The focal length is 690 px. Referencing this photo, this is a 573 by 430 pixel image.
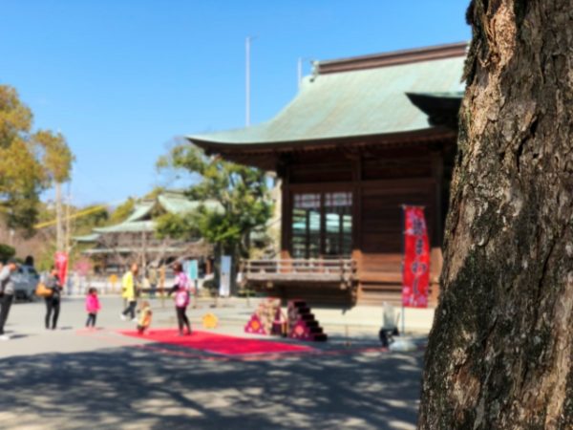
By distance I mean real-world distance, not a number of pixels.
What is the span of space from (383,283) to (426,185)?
10.0 feet

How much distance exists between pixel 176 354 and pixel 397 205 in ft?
30.2

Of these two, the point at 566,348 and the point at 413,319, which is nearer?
the point at 566,348

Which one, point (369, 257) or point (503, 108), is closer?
point (503, 108)

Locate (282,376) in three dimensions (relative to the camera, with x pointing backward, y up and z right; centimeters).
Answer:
(-1030, -241, -6)

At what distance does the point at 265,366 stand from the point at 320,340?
4728 millimetres

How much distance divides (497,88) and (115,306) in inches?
1162

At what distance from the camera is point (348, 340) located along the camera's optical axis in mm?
16172

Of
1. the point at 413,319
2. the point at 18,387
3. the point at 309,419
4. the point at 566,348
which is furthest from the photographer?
the point at 413,319

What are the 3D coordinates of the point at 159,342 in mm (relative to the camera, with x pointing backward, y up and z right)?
(-14883, -2758, -2758)

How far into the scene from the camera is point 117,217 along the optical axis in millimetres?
65312

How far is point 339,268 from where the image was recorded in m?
19.7

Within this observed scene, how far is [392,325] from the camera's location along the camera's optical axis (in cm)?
1541

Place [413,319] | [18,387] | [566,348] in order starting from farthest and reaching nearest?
[413,319] > [18,387] > [566,348]

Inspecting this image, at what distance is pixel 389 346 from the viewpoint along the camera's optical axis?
14.0 metres

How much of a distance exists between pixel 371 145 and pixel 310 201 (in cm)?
298

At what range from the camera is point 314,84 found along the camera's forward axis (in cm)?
2464

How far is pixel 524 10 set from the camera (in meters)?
2.53

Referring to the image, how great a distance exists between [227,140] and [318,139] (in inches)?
114

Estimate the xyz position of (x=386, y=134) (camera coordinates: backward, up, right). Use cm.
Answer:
(-1836, 215, 266)

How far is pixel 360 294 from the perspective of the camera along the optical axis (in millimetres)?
20172

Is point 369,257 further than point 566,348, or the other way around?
point 369,257

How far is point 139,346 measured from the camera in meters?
14.0
